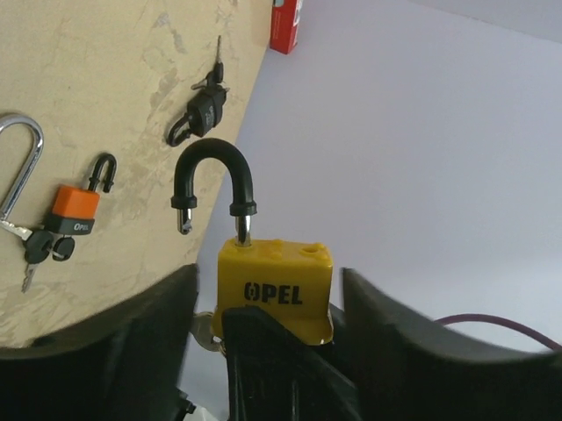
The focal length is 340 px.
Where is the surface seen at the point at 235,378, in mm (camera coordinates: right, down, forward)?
(-19, 62, 128)

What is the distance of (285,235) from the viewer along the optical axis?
0.748 meters

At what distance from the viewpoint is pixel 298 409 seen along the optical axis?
0.130 meters

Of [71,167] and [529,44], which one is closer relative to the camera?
[71,167]

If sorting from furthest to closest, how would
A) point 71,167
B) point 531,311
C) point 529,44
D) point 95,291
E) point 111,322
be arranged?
1. point 531,311
2. point 529,44
3. point 95,291
4. point 71,167
5. point 111,322

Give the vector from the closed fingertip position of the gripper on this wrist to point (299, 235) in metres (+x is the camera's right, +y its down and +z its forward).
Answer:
(0.035, 0.024, 0.595)

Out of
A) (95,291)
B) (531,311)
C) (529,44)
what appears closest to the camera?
(95,291)

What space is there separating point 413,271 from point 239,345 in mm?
647

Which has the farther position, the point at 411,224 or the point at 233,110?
the point at 411,224

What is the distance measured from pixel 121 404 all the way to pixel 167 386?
2.2 centimetres

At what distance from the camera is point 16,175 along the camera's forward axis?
0.263 metres

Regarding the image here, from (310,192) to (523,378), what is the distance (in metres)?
0.697

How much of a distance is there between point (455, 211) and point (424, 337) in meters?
0.681

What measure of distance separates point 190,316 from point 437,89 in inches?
27.50

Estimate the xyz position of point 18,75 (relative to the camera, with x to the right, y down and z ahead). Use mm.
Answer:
(-187, -96, 237)

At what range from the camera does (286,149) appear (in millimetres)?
724

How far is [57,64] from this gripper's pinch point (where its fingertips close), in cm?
24.5

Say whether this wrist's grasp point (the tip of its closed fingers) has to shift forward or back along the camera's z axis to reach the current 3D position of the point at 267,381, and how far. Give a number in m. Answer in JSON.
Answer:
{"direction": "back", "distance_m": 0.021}

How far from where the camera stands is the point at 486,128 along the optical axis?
65.2 centimetres

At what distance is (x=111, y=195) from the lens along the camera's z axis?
0.383 meters

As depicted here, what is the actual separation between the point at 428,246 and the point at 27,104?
2.198 ft

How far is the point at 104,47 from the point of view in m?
0.296

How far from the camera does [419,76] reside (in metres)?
0.663

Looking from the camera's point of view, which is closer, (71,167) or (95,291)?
(71,167)

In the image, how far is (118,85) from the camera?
328mm

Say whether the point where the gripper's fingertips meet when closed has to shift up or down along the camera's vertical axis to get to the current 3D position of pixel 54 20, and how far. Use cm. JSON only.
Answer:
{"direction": "up", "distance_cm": 16.4}

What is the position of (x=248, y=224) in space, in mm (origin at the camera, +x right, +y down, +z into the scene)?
(-15, 4, 132)
